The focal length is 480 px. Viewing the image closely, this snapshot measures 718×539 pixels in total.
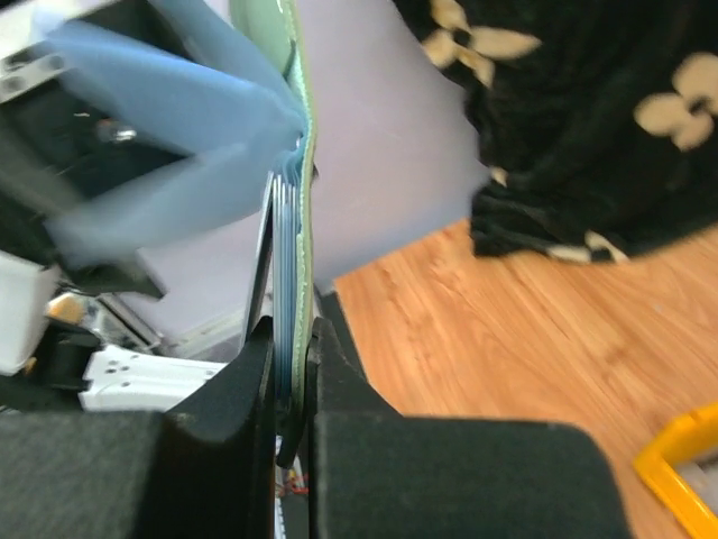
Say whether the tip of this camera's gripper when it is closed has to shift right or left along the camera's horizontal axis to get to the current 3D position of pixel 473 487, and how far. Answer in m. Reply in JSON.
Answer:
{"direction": "right", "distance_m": 0.026}

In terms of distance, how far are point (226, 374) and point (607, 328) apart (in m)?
0.604

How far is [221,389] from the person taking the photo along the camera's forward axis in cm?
8.8

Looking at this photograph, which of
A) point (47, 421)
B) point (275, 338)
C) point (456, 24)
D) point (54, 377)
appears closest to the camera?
point (47, 421)

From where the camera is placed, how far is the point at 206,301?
828 millimetres

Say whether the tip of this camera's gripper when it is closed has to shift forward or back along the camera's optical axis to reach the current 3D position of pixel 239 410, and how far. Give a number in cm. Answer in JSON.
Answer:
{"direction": "back", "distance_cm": 7.1}

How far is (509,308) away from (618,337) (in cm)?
13.1

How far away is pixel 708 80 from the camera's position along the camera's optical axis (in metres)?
0.514

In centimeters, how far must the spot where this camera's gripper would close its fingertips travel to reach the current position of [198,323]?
76.1

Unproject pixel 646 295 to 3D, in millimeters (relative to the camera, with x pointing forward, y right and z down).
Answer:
(615, 348, 32)

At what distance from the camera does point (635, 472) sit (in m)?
0.494

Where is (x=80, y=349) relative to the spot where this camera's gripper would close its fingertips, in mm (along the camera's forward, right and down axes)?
(332, -273, 65)

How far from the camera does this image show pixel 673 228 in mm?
638

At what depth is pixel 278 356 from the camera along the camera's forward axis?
10.9 centimetres

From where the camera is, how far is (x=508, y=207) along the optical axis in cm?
69.2

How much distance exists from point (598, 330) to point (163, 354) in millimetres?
677

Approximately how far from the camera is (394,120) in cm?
70.5

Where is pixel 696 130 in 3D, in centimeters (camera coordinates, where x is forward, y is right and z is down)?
(55.4, 36.6, -15.2)

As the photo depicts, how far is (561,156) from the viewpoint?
0.584 meters

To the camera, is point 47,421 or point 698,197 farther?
point 698,197

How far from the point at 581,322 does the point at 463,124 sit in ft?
1.082

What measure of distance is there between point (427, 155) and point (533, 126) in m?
0.196

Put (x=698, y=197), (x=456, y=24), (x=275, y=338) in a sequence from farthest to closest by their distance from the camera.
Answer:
1. (x=698, y=197)
2. (x=456, y=24)
3. (x=275, y=338)

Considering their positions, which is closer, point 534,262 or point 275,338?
point 275,338

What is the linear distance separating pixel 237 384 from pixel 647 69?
0.560m

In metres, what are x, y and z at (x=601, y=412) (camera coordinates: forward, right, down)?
(0.540, 0.259, 0.154)

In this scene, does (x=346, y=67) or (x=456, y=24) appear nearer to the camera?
(x=456, y=24)
